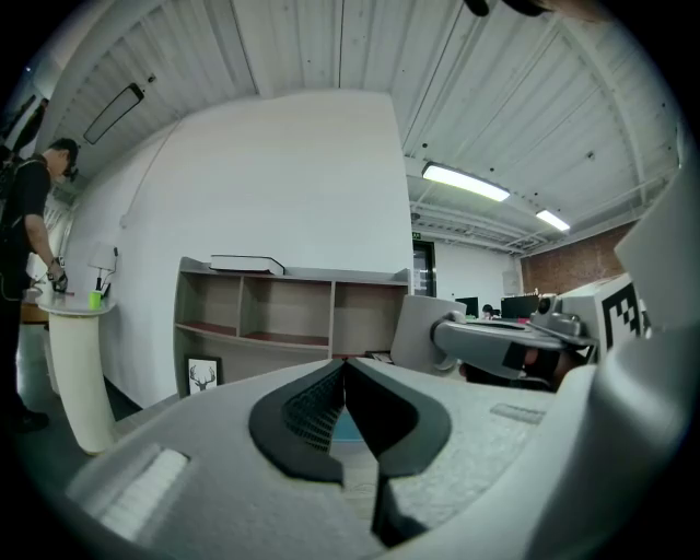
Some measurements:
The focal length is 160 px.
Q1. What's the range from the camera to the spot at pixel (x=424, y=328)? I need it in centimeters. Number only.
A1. 15.2

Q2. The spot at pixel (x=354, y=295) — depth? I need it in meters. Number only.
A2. 0.641

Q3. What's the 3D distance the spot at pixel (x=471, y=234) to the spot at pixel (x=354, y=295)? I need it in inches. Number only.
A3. 152.6

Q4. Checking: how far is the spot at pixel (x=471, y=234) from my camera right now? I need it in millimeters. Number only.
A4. 3146

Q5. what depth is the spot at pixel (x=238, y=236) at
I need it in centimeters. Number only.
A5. 64.0

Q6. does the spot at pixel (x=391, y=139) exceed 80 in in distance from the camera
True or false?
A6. false

